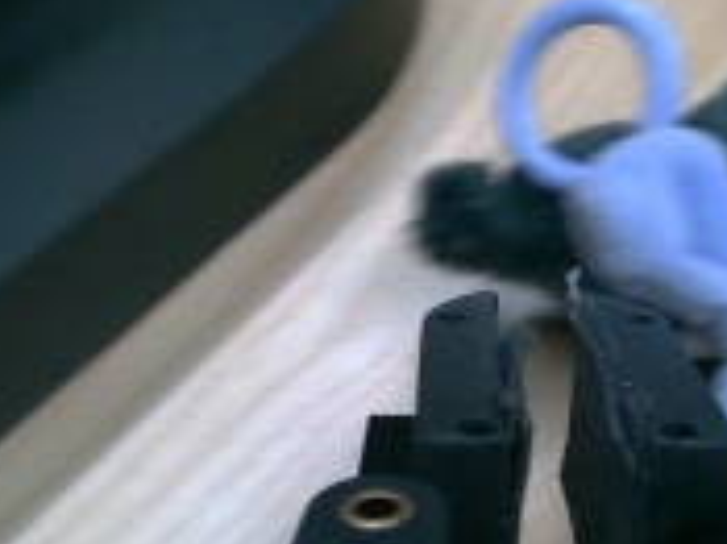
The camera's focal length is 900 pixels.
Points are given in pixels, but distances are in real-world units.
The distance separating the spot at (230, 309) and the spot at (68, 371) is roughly 1 in.
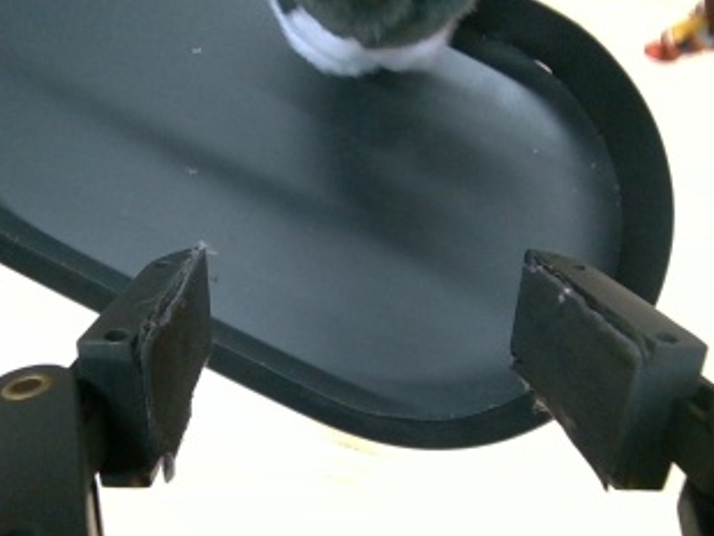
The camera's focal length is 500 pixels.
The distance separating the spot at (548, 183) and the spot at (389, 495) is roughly 5 in.
